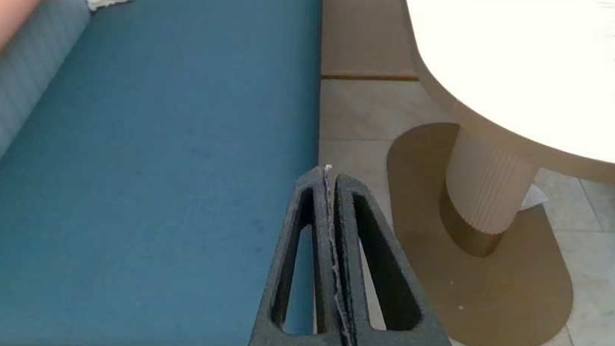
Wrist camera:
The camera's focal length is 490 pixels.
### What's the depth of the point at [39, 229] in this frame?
Roughly 64.0 cm

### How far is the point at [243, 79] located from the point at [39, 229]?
Roughly 43.0 cm

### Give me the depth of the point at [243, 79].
Roughly 89.3 cm

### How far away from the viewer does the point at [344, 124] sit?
Roughly 154.5 cm

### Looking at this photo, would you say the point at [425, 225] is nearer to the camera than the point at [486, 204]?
No

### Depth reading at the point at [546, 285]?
Roughly 110.6 cm

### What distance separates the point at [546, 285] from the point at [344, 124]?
Roughly 72.8 cm

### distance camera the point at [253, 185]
Roughly 70.3 cm

